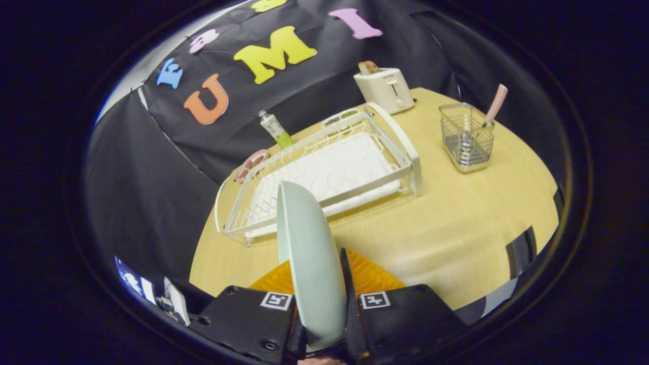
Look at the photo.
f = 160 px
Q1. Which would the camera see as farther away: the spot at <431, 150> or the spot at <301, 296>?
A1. spot at <431, 150>

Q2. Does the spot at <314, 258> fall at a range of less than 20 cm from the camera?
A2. yes

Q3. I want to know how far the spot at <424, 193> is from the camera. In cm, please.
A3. 23.3

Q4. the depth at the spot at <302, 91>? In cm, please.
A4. 66.4

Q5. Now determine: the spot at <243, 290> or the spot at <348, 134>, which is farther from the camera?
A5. spot at <348, 134>

